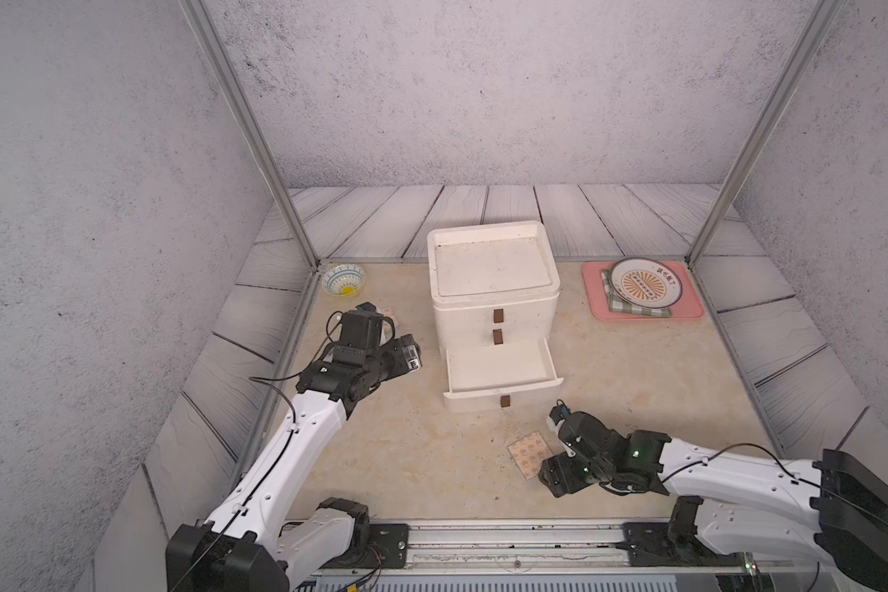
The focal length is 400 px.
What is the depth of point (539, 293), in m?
0.837
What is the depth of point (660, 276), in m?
1.171
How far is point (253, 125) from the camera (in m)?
0.930
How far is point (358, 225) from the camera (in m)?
1.186
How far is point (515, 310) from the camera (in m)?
0.849
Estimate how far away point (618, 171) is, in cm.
105.6
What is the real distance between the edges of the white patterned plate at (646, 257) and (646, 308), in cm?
17.0
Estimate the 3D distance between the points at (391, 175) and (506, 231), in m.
0.361
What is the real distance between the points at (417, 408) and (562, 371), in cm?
36.2
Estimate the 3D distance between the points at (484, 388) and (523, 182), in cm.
55.2
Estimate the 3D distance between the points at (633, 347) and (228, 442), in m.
0.974
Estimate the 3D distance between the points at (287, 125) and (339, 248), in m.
0.397
